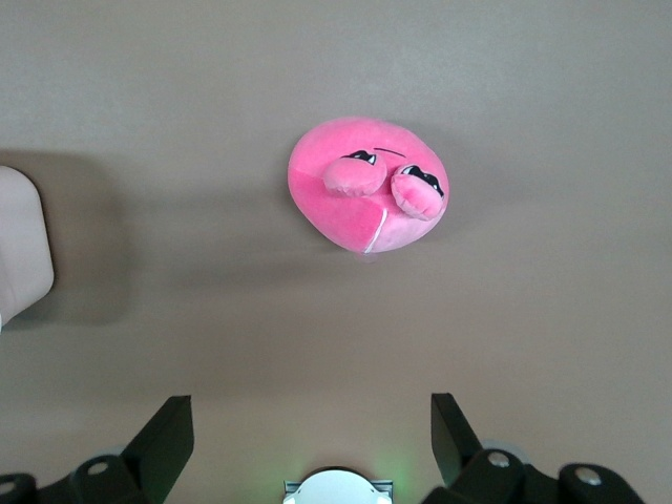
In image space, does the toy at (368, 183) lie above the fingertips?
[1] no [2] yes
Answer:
2
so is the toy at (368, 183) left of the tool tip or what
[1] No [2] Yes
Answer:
1
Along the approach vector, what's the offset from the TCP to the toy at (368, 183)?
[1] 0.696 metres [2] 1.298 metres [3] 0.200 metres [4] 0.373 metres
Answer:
3
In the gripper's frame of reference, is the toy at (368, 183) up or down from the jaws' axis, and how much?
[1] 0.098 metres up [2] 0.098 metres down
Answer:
1
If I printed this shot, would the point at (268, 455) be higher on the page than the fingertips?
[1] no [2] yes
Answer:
1
